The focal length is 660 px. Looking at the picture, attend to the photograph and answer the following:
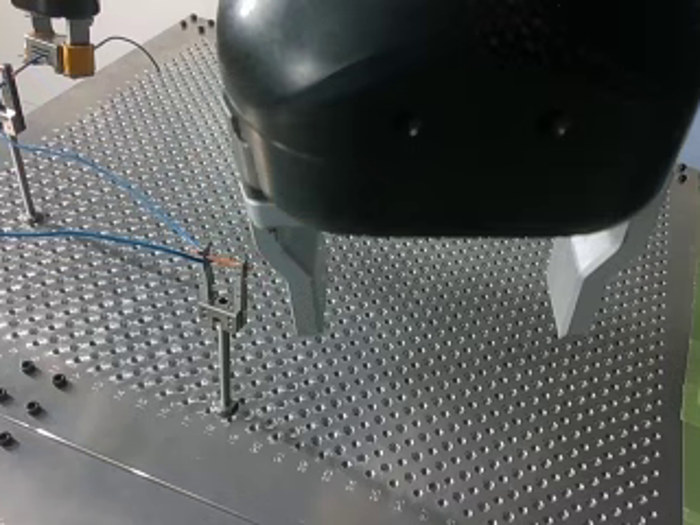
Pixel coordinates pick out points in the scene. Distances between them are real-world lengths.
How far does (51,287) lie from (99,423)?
0.162m

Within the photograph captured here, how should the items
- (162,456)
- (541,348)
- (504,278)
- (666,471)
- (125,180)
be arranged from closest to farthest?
(162,456) → (666,471) → (541,348) → (504,278) → (125,180)

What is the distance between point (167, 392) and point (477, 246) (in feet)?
1.224

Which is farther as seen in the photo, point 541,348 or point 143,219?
point 143,219

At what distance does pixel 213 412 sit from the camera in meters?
0.544

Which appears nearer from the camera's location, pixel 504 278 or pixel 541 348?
pixel 541 348

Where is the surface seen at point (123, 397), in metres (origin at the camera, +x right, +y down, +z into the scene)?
(-0.181, 0.108, 0.546)

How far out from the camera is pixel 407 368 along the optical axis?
601 mm

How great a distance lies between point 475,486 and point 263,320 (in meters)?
0.243

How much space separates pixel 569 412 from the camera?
0.584 meters

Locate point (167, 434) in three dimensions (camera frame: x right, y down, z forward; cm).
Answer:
(-14.2, 13.4, 52.5)

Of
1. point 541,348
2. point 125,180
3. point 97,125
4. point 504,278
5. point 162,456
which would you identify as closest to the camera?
point 162,456

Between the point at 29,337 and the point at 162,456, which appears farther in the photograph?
the point at 29,337

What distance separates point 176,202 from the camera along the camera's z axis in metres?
0.739

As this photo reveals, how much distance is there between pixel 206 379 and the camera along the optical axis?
567 millimetres

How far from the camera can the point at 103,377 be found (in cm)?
55.8

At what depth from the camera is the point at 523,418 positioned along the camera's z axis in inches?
22.57

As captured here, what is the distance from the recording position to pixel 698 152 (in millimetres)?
997

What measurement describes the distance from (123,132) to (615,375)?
24.53 inches

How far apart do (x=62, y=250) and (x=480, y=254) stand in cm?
42.9

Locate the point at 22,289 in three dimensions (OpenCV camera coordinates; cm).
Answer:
(-29.4, 2.5, 62.0)

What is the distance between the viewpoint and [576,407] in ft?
1.929

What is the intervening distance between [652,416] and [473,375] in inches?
6.56
